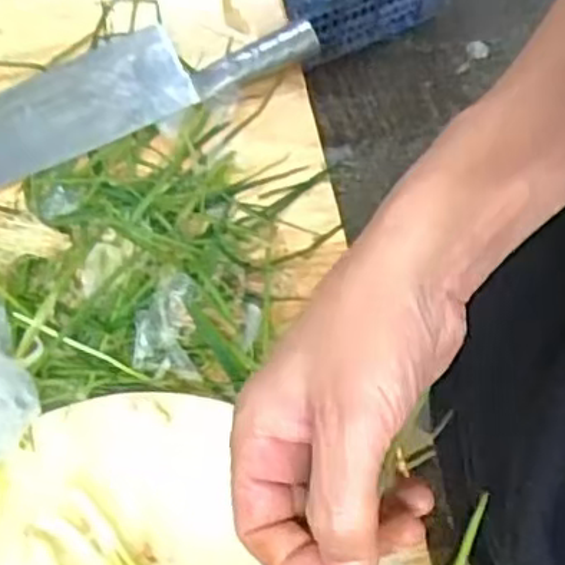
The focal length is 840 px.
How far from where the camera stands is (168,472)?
23.41 inches

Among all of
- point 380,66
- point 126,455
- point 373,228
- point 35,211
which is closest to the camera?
point 373,228

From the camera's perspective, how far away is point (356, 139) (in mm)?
1520

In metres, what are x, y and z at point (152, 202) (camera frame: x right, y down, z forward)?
(-0.102, -0.063, 0.664)

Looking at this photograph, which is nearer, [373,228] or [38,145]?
[373,228]

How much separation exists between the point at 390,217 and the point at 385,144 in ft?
4.08

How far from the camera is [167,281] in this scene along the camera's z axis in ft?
2.02

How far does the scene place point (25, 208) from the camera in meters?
0.68

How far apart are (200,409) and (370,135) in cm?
101.0

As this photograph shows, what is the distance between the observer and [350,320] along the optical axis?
300 millimetres

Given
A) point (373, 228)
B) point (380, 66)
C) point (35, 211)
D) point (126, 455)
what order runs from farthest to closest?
point (380, 66) → point (35, 211) → point (126, 455) → point (373, 228)

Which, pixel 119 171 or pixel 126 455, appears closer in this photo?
pixel 126 455

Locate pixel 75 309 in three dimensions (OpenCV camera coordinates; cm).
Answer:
(-15.2, 1.9, 61.9)

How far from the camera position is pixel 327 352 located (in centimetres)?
29.8

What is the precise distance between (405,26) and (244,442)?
1395 millimetres

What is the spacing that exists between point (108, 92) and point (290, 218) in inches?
7.55

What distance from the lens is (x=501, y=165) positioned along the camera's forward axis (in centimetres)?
32.0

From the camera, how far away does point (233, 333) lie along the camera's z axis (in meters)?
0.64

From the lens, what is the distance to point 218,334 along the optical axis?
635 mm

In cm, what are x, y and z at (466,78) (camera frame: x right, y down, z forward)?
(34.7, -38.5, 156.9)

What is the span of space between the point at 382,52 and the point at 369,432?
1377 mm

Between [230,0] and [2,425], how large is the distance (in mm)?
414

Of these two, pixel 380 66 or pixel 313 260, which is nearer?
pixel 313 260
